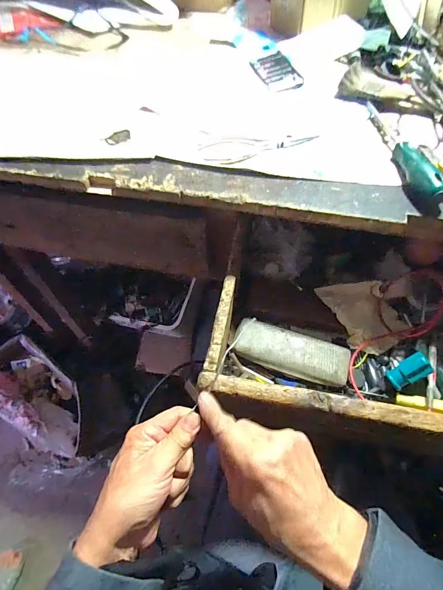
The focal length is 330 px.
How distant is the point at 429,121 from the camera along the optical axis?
43.6cm

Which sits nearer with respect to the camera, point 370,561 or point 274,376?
point 370,561

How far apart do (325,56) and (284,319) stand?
0.420 meters

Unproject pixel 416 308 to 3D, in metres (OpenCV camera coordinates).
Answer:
(0.276, 0.020, 0.472)

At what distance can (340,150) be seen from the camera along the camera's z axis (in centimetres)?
41.8

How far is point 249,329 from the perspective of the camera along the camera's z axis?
0.443 meters

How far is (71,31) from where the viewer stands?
58.2 centimetres

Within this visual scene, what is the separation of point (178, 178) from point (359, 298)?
0.300m

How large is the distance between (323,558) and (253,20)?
782 millimetres

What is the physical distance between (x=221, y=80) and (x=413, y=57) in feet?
1.016

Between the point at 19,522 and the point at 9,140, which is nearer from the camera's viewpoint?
the point at 9,140

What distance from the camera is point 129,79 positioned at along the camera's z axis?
0.513 m

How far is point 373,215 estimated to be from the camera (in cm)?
35.8

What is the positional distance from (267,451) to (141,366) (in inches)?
27.37

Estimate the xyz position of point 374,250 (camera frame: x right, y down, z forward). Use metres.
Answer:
(0.221, -0.065, 0.479)

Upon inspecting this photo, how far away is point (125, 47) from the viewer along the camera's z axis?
57.1 cm

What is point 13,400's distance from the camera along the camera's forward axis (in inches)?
35.03

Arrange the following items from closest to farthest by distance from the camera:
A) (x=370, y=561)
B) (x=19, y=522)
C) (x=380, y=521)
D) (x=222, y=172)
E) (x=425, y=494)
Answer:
(x=370, y=561) < (x=380, y=521) < (x=222, y=172) < (x=425, y=494) < (x=19, y=522)

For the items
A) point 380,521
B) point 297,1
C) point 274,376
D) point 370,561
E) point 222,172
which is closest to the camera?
point 370,561

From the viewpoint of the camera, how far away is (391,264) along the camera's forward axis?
0.479 metres

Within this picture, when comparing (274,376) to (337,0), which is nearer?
(274,376)

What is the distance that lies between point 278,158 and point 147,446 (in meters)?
0.351

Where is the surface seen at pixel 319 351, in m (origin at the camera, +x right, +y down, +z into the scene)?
(0.128, 0.074, 0.434)
